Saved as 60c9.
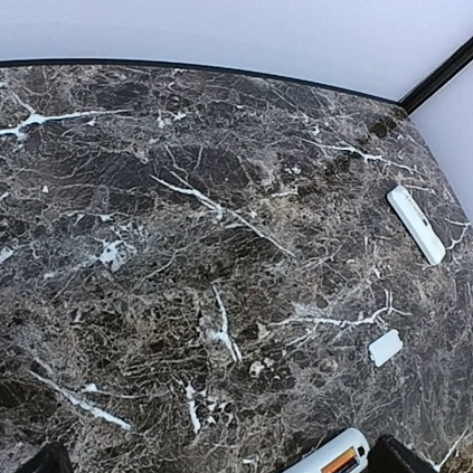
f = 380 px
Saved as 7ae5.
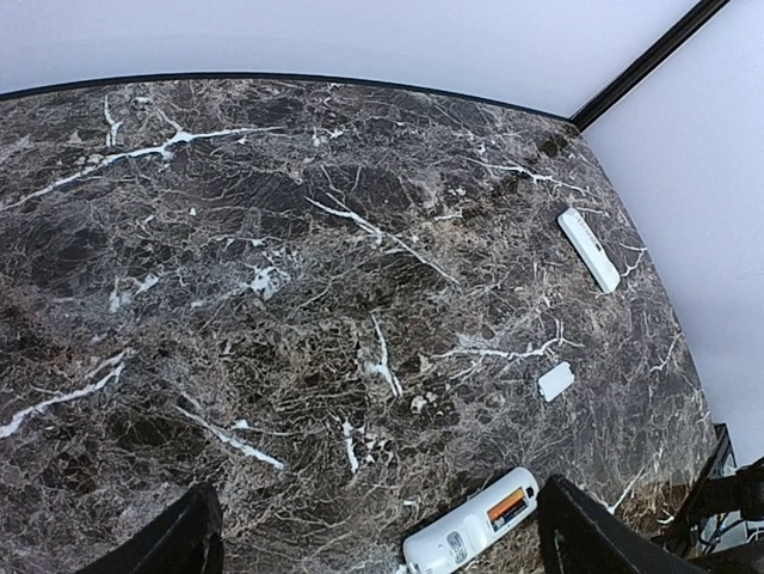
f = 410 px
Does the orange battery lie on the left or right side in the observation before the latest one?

right

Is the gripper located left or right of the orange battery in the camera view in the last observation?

left

